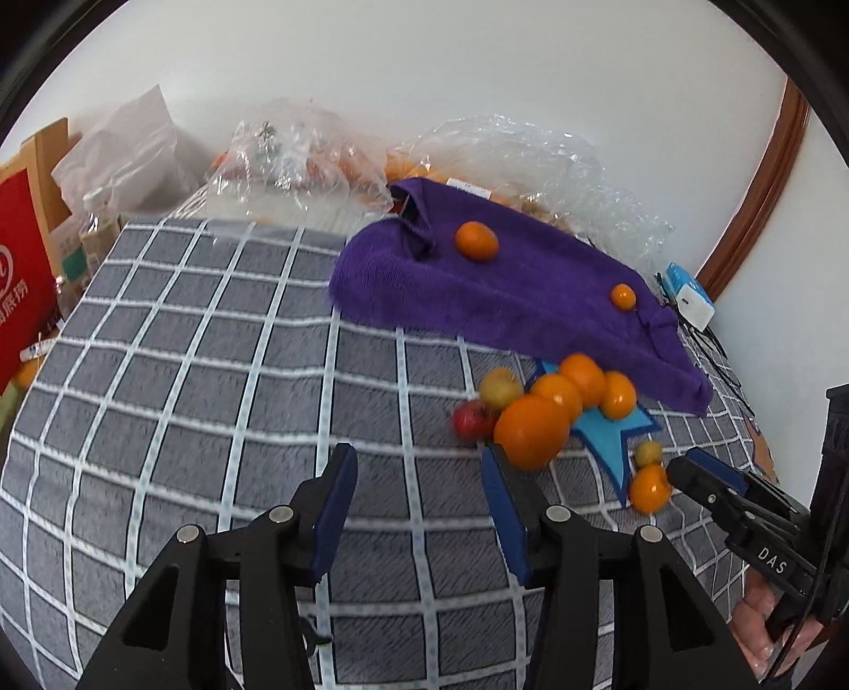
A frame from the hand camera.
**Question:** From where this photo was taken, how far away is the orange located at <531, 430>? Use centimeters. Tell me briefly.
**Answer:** 15.0 cm or so.

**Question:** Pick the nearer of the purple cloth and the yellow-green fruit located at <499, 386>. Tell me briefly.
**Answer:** The closer one is the yellow-green fruit.

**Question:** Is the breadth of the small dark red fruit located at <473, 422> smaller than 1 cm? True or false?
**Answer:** False

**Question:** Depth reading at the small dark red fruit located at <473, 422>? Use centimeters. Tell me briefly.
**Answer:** The small dark red fruit located at <473, 422> sits about 16.3 cm away.

